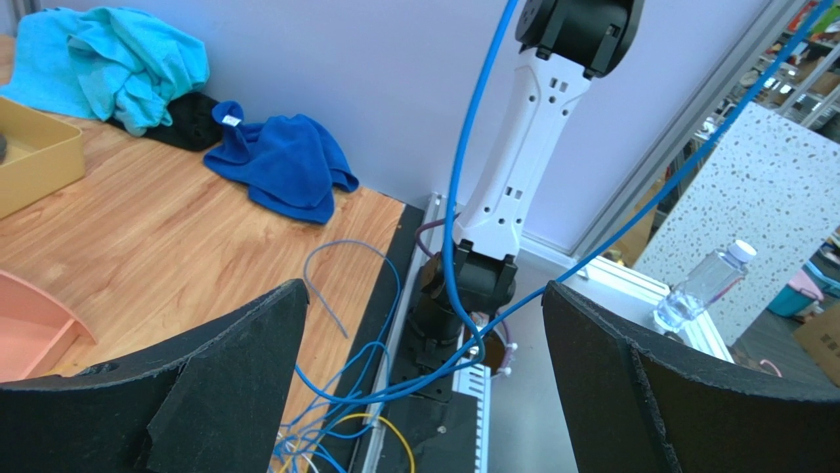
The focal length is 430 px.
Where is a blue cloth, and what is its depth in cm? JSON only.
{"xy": [278, 155], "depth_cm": 60.3}
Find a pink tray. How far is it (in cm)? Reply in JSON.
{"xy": [42, 327], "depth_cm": 36.2}
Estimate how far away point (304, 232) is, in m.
0.580
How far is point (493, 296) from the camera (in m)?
0.425
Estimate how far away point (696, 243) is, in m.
2.142
